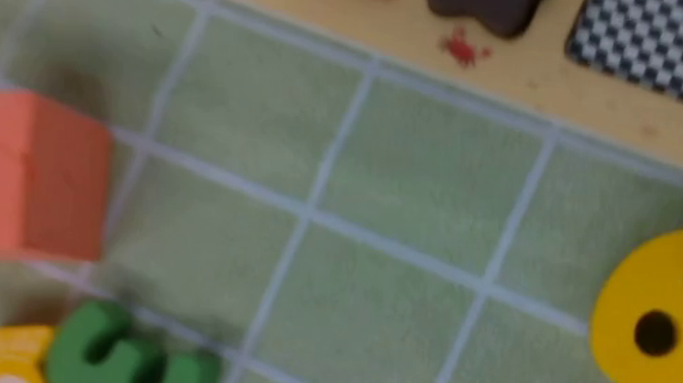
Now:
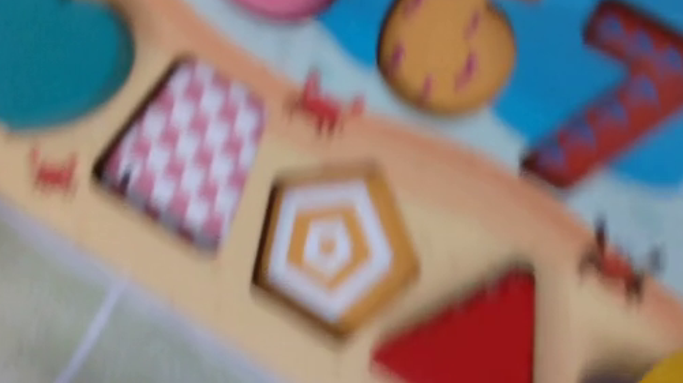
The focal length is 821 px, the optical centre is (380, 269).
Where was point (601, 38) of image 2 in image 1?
out of view
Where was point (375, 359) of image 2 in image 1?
out of view
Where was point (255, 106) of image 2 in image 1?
out of view
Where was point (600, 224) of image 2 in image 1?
out of view
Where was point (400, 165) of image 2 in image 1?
out of view
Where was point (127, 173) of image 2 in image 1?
out of view
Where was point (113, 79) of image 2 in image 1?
out of view
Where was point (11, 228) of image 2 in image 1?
out of view
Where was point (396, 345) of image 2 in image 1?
out of view
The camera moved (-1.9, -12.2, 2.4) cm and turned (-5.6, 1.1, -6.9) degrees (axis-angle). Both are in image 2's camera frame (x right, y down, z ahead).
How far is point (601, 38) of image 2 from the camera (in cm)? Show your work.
In image 1: out of view, so can't triangulate
Estimated depth ≈ 16.9 cm
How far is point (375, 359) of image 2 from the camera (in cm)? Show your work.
In image 1: out of view, so can't triangulate
Estimated depth ≈ 16.9 cm
